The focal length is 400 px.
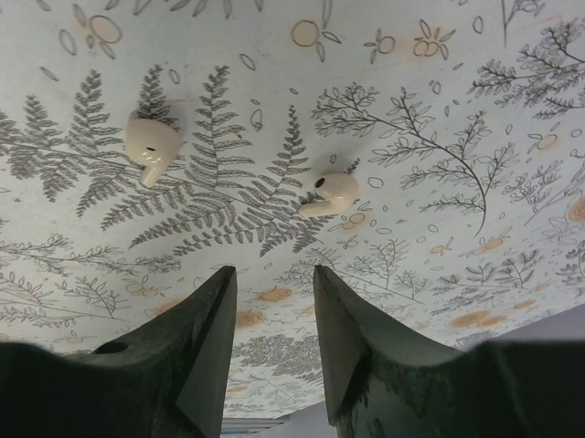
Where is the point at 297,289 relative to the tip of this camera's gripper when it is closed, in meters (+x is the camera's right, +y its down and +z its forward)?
(0.010, 0.026, 0.107)

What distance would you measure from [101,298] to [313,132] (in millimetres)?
151

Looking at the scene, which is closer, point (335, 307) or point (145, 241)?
point (335, 307)

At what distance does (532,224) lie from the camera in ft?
0.835

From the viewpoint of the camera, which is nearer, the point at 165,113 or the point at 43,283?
the point at 165,113

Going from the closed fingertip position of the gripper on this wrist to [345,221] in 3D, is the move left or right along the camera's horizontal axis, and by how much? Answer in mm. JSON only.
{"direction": "right", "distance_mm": 34}

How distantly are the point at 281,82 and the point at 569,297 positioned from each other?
1.353 feet

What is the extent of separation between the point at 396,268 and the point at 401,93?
0.475 ft

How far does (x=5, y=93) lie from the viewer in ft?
0.364

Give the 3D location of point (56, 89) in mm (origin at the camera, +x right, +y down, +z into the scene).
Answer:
(-70, -38, 114)

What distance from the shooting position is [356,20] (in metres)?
0.118

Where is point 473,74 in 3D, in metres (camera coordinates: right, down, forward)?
(0.065, -0.052, 0.145)

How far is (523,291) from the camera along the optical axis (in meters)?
0.356

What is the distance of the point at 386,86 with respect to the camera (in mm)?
141

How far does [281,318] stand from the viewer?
29.0cm

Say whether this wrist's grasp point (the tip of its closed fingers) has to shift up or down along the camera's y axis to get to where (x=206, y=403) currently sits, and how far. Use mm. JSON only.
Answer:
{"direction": "down", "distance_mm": 21}

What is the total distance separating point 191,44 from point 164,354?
88mm

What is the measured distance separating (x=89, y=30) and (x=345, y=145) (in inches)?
3.81

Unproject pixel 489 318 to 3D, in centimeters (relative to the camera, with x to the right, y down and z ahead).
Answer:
(19.7, 10.0, 40.1)

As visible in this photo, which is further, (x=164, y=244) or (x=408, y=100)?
(x=164, y=244)

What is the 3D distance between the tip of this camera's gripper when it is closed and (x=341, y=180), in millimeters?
51

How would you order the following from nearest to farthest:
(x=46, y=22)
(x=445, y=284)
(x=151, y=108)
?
(x=46, y=22) → (x=151, y=108) → (x=445, y=284)

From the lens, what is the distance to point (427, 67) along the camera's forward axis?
5.43 inches

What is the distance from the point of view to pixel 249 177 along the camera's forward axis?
163mm

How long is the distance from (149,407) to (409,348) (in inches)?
1.75

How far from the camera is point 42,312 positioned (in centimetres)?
21.2

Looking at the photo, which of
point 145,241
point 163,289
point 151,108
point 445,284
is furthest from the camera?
point 445,284
